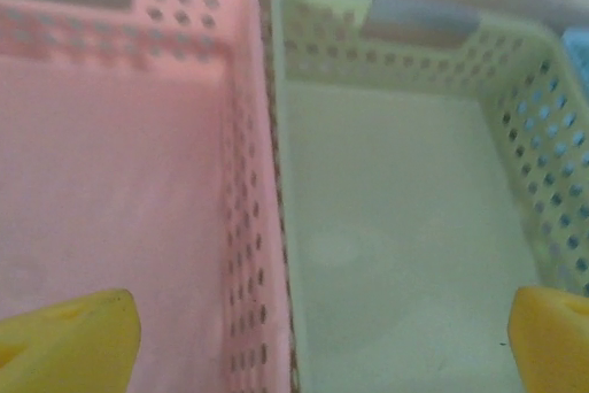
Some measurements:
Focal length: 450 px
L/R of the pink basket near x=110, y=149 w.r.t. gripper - Left.
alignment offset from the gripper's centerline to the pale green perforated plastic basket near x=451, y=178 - Right: 96 millimetres, down: 94 millimetres.
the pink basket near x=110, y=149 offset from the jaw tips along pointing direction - 162 millimetres.
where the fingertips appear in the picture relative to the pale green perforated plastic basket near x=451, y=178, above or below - Below.
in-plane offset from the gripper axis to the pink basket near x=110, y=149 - Left: 122 millimetres, down: 44 millimetres.
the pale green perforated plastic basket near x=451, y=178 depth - 330 millimetres.
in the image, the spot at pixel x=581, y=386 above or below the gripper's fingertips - Below.
